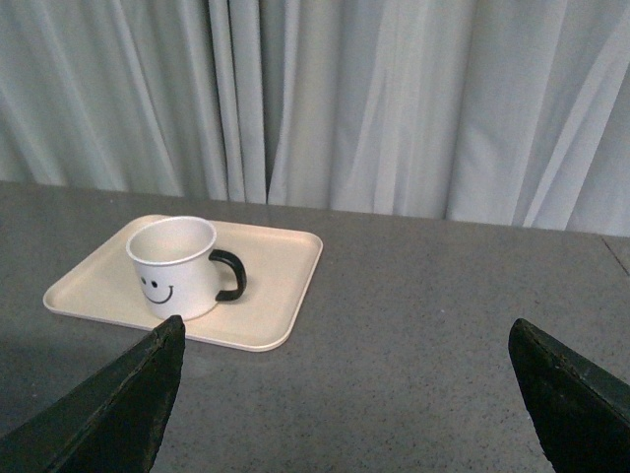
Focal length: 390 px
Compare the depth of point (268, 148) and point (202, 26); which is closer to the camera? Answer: Point (202, 26)
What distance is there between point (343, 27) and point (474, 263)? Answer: 14.3 inches
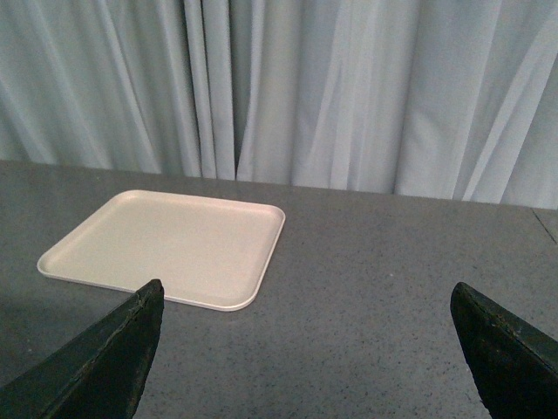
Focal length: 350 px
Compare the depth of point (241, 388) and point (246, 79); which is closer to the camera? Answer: Point (241, 388)
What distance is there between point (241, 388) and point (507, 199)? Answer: 21.3 inches
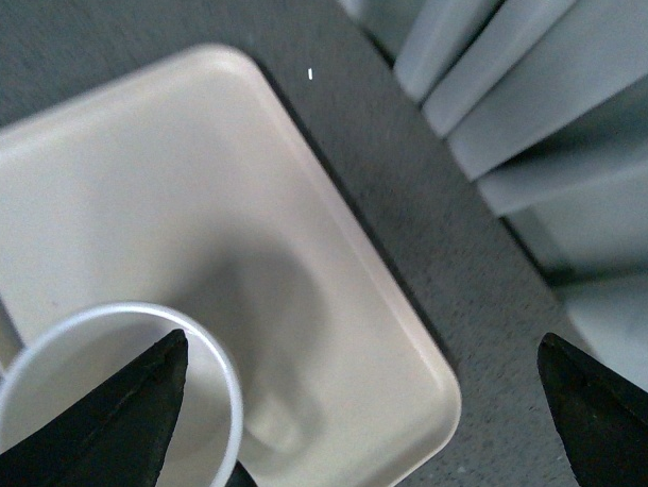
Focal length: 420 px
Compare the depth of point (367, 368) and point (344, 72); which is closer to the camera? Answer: Point (367, 368)
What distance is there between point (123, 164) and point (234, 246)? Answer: 3.8 inches
